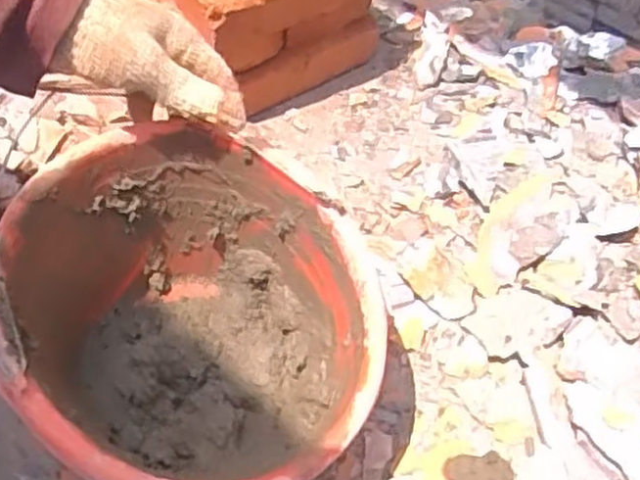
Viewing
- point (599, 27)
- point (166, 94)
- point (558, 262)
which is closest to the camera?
point (166, 94)

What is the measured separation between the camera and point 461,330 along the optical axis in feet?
2.04

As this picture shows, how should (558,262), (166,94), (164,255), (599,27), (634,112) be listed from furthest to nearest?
(599,27) > (634,112) > (558,262) > (164,255) > (166,94)

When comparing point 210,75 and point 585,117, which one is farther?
point 585,117

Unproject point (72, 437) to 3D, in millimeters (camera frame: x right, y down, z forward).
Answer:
(-132, 105, 397)

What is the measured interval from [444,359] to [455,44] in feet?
1.32

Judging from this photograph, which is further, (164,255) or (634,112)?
(634,112)

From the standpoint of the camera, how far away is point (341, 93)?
2.661 feet

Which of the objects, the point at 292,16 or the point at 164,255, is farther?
the point at 292,16

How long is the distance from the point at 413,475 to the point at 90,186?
313mm

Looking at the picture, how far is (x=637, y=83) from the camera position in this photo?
0.79m

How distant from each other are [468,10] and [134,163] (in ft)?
1.74

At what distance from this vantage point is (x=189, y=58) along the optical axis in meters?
0.48

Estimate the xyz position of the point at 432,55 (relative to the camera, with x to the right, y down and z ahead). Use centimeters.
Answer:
(12.6, -20.9, 83.7)

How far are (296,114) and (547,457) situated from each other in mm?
419

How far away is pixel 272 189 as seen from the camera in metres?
0.52

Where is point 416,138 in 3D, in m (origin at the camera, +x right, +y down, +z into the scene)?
(0.099, -0.105, 0.766)

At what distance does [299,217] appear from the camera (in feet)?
1.68

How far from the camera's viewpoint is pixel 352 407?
43.1cm

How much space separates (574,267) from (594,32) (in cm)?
31.3

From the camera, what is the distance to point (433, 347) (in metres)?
0.62

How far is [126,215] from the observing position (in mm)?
538

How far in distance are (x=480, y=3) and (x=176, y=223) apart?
52.7cm
